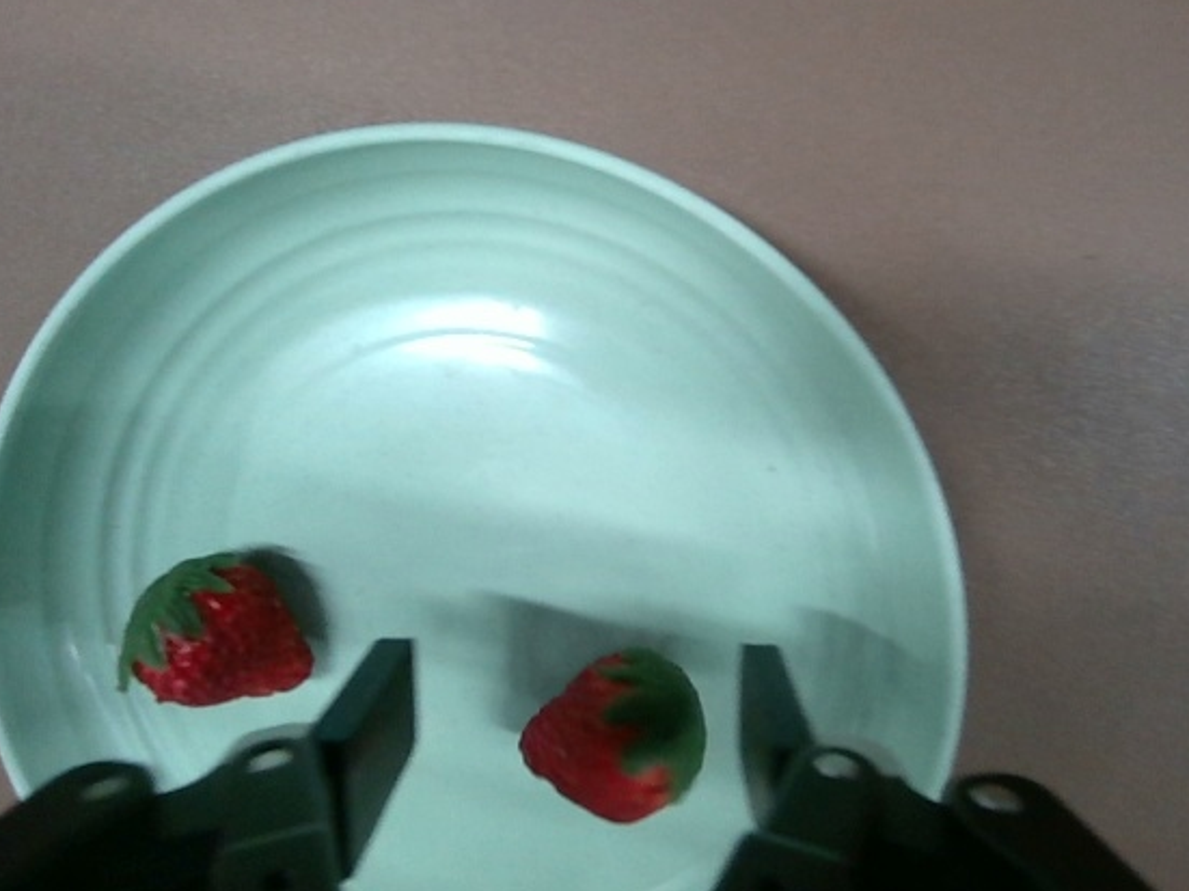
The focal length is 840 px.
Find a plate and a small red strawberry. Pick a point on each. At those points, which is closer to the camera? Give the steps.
Plate: pixel (547, 423), depth ≈ 17.7 cm
Small red strawberry: pixel (618, 741), depth ≈ 15.6 cm
Compare the depths: 15.6 < 17.7
Closer to the camera: small red strawberry
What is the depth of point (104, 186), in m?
0.18
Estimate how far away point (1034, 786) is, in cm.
10.5
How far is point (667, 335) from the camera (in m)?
0.17
